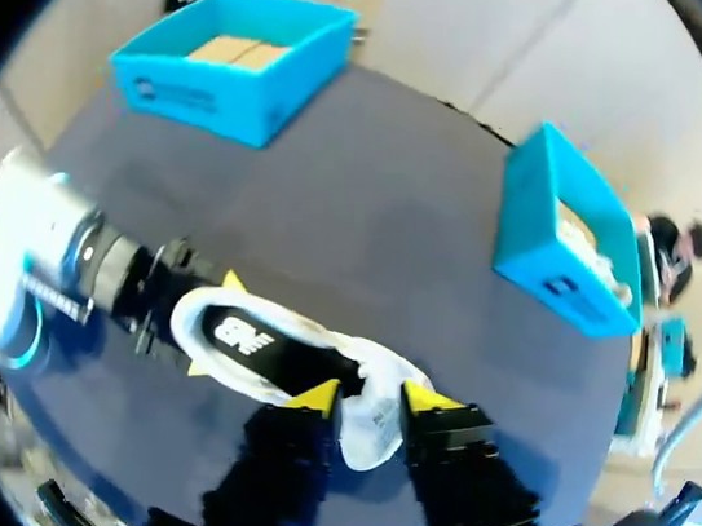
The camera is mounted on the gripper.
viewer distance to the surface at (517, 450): 32 cm
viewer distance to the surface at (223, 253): 32 cm
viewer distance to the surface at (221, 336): 26 cm
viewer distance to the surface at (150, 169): 33 cm
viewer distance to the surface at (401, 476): 28 cm
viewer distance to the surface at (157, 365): 26 cm
